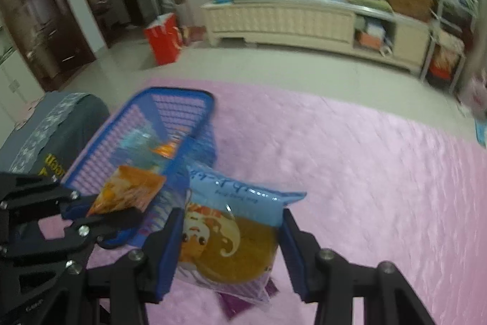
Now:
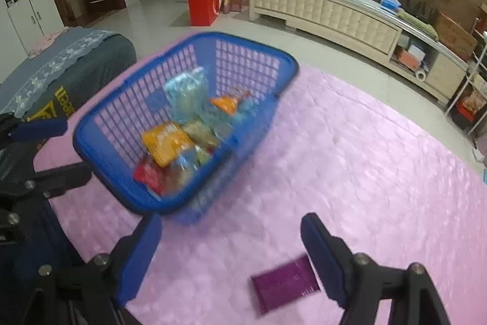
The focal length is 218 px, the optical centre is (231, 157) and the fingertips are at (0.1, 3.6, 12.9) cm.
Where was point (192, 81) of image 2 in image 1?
[140, 136]
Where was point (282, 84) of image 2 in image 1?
[200, 123]
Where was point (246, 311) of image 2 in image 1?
[217, 315]
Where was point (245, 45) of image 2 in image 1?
[175, 94]
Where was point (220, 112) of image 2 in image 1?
[162, 157]
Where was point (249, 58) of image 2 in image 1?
[181, 103]
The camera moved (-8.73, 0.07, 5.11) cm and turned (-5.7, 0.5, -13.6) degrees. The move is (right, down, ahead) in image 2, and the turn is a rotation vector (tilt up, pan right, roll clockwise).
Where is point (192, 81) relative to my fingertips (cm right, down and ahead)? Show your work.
Same point in image 1: (140, 136)
Lens distortion: too large to triangulate
Depth ~ 30.1 cm
Right of the camera ~ -5.7 cm
Down from the camera ~ -11.0 cm
From the fingertips = (right, down, depth) - fingertips = (-5.7, -11.0, 30.1) - (0.1, 3.6, 12.9) = (-5.8, -14.6, 17.2) cm
Would closing now pinch that exact spot? no
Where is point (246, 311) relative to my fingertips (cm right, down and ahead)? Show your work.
Same point in image 1: (217, 315)
Lens distortion: too large to triangulate
Depth ~ 21.0 cm
Right of the camera ~ 1.8 cm
Down from the camera ~ 18.3 cm
From the fingertips = (right, down, depth) - fingertips = (1.8, 18.3, 21.0) - (0.1, 3.6, 12.9) = (1.7, 14.7, 8.1) cm
Would closing now pinch that exact spot? no
